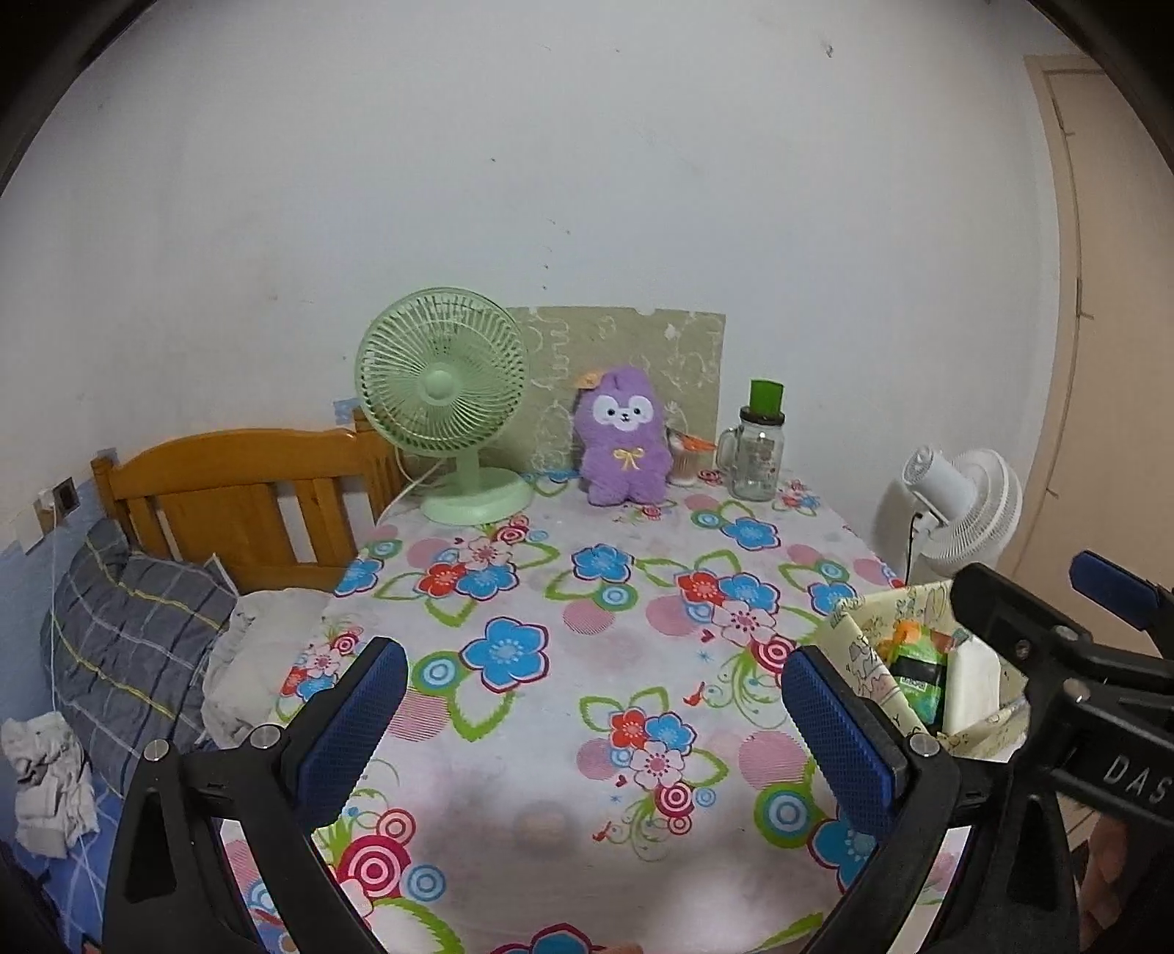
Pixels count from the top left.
Report x, y, z in centimeters for the plush, relative to the camera, with axes x right, y down, z forward.
Answer:
3.8, -14.5, 66.4
Give the position of the green desk fan in the camera frame (x right, y down, z forward), in centimeters.
Answer:
-17.0, -15.5, 47.7
